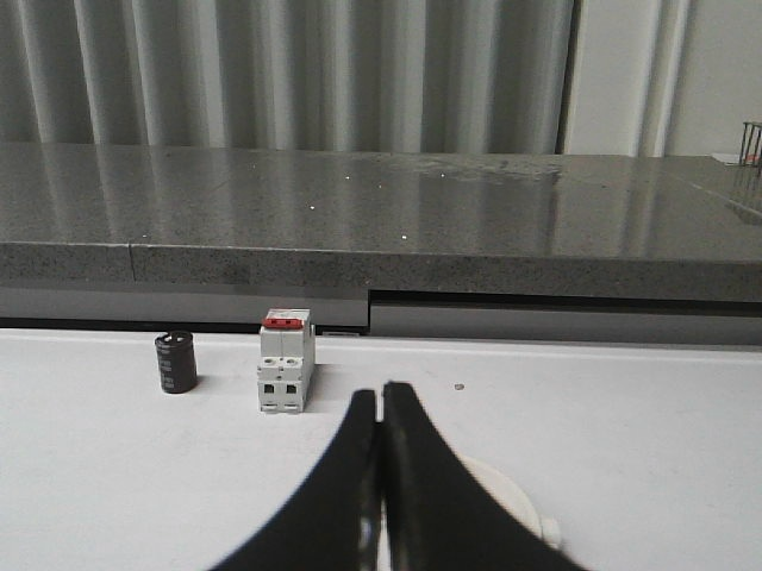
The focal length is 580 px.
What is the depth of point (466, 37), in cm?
106.7
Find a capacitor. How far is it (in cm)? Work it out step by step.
Location: (175, 356)
Edge pixels: (172, 331), (180, 392)
Span in the image = √((180 - 172)² + (392 - 331)²) = 62 px
Physical span ≈ 5.2 cm
Distance from the camera = focal length × physical span / span in the image = 580 × 5.2 / 62 = 48.6 cm
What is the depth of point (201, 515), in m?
0.370
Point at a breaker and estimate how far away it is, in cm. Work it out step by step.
Location: (287, 333)
Edge pixels: (283, 410), (288, 309)
Span in the image = √((288 - 283)² + (410 - 309)²) = 101 px
Physical span ≈ 8.2 cm
Distance from the camera = focal length × physical span / span in the image = 580 × 8.2 / 101 = 47.1 cm
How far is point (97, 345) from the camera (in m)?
0.578
